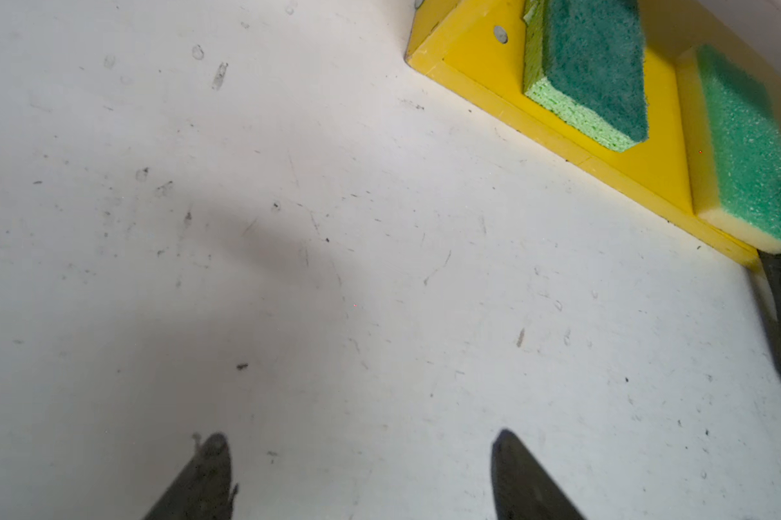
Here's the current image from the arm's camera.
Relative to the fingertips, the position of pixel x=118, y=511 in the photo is lower.
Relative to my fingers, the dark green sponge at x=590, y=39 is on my right.
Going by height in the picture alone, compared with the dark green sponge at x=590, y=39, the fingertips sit lower.
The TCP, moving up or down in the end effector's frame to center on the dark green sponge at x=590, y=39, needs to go 5.8 centimeters up.
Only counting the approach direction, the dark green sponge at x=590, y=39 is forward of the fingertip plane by 17.1 centimeters.
